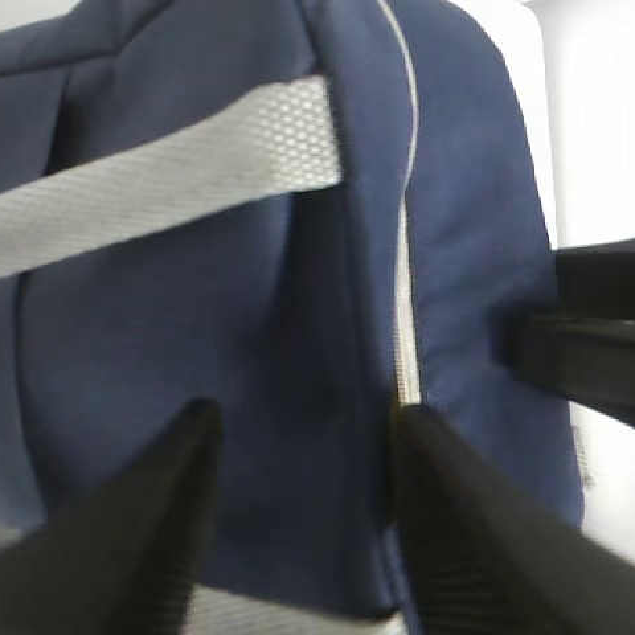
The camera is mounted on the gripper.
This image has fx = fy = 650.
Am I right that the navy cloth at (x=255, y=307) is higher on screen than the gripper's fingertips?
Yes.

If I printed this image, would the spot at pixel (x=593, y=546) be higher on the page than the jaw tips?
No.

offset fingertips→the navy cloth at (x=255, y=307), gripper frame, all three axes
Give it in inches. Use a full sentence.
Relative to the gripper's fingertips, the navy cloth at (x=255, y=307) is positioned 0 inches to the left, 1 inch up and 1 inch forward.

